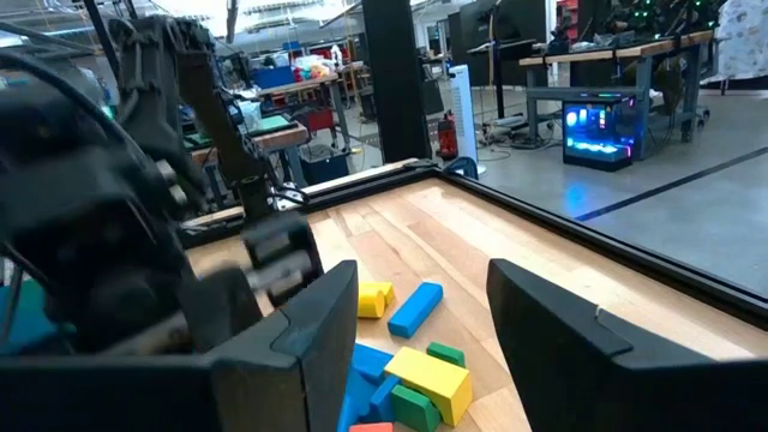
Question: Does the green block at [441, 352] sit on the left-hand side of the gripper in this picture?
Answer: No

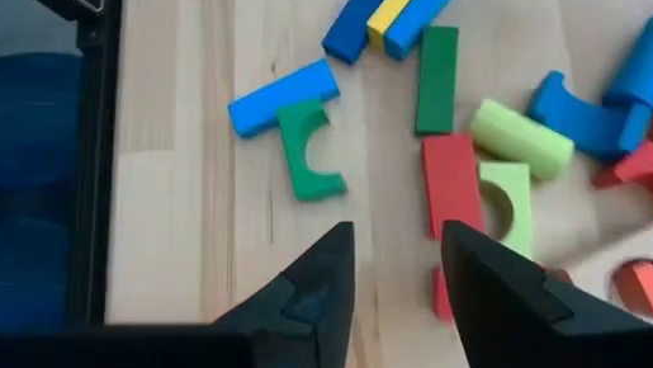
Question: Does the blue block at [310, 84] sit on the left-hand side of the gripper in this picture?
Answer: Yes

